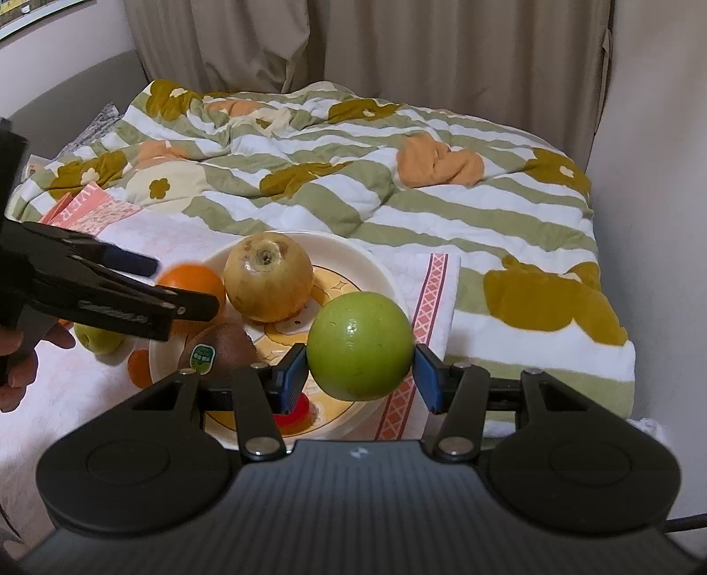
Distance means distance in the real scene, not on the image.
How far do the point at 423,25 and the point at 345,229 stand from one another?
0.920m

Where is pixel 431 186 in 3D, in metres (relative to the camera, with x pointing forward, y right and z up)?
(0.732, 0.171, 0.196)

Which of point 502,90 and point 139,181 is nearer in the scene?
point 139,181

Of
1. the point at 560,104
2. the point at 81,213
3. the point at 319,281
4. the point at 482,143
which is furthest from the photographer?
the point at 560,104

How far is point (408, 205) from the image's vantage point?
0.699 meters

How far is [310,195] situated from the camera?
62.7 cm

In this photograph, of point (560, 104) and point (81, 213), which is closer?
point (81, 213)

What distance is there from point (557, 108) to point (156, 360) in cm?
138.8

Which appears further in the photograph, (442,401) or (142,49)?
(142,49)

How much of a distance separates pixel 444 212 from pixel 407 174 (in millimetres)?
128

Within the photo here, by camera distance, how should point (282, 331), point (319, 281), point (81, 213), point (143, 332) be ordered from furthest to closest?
1. point (81, 213)
2. point (319, 281)
3. point (282, 331)
4. point (143, 332)

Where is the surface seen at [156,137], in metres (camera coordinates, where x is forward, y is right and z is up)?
(0.933, -0.707, 0.473)

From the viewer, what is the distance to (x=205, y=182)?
2.458ft

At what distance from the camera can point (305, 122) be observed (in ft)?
3.236

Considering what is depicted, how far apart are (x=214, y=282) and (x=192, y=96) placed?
1.089m

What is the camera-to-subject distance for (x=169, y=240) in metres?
0.357

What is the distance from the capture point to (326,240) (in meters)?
0.293

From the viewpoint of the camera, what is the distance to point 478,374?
0.091 metres

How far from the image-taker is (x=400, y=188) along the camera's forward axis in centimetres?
72.7

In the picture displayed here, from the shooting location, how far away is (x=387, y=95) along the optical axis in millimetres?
1228

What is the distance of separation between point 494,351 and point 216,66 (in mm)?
1523

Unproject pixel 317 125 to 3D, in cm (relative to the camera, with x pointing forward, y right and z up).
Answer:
(100.0, -13.0, 47.9)

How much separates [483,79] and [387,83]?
393 millimetres
